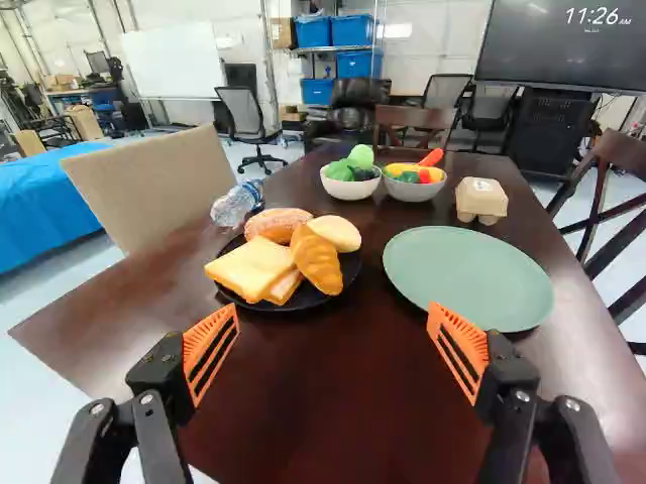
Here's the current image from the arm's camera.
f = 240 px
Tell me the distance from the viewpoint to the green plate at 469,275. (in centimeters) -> 39.7 cm
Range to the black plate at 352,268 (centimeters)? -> 41.0 cm
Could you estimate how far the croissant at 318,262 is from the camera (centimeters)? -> 34.4 cm
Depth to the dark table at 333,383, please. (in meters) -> 0.266 m
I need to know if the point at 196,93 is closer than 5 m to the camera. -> yep
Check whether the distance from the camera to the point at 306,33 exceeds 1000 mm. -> yep
